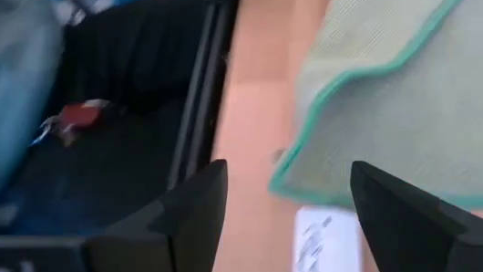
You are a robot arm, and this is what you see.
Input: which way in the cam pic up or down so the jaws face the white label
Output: down
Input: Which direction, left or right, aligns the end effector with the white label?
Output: right
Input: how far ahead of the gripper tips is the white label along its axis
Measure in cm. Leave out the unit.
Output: 3.1
